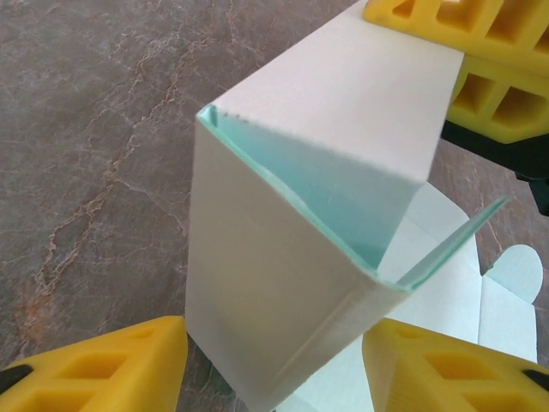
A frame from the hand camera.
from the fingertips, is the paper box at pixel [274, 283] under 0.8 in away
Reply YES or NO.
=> NO.
